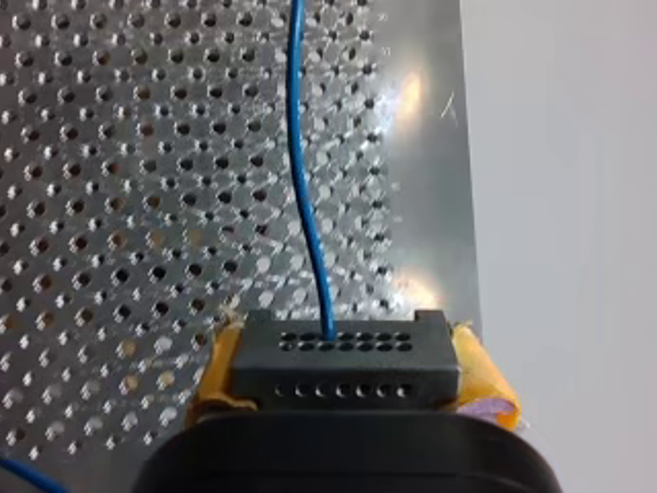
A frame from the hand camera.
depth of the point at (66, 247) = 34 cm
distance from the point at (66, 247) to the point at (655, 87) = 39 cm
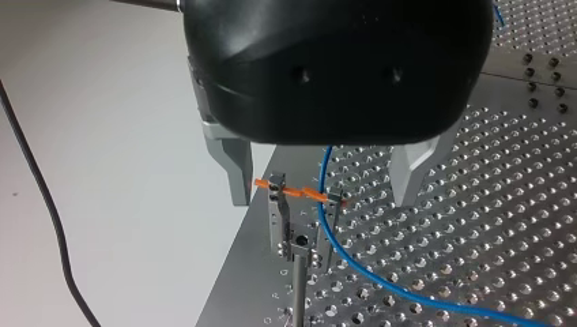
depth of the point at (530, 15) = 59 cm
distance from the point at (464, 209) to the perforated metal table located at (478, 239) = 3 cm
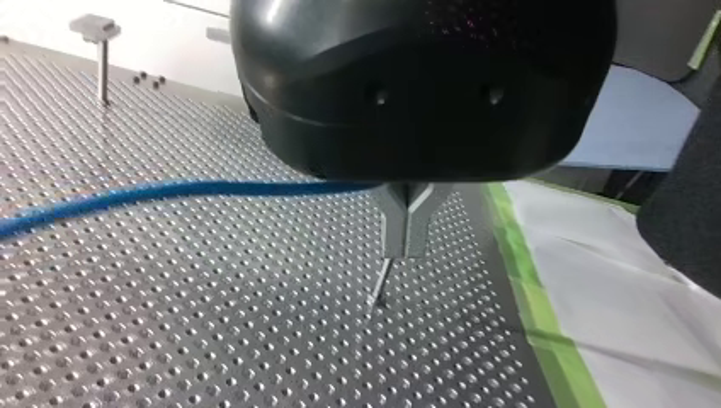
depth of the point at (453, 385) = 42 cm
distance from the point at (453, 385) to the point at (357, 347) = 8 cm
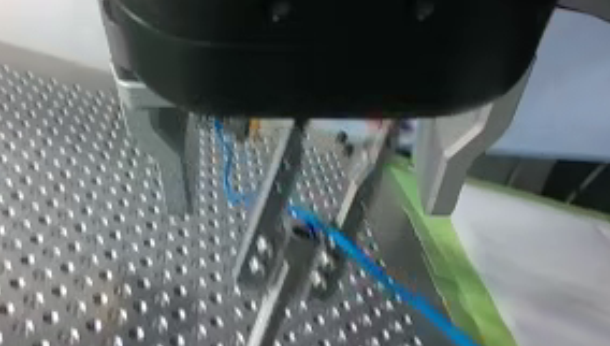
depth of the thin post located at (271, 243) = 19 cm
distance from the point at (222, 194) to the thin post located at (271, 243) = 28 cm
